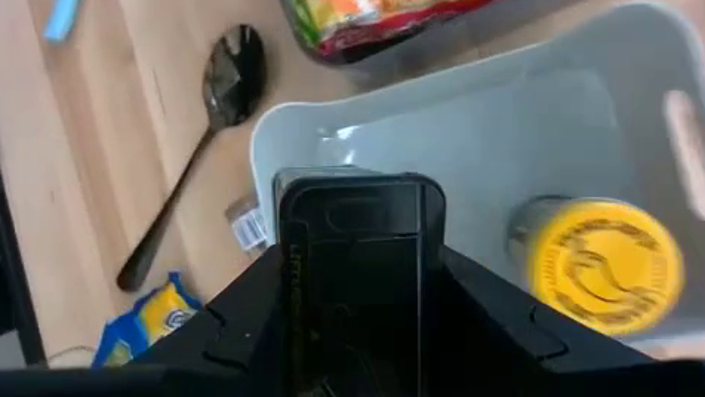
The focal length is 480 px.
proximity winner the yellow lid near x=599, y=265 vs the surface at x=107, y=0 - the yellow lid near x=599, y=265
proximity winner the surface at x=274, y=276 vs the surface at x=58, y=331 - the surface at x=274, y=276
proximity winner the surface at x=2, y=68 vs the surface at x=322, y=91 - the surface at x=322, y=91
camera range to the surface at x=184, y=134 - 325 mm
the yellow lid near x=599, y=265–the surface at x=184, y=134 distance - 262 mm
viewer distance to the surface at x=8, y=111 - 354 mm
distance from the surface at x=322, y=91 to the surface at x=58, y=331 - 267 mm
